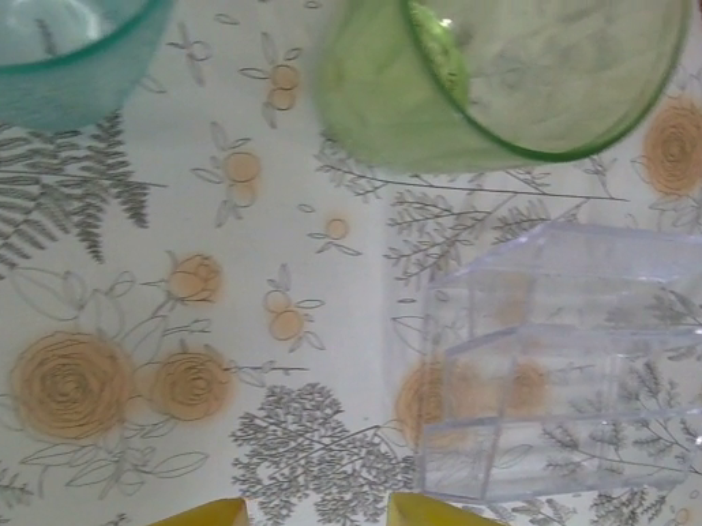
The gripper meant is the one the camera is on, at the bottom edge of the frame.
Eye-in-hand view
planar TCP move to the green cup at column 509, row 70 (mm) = right 82, up 73
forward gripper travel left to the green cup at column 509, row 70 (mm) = 179
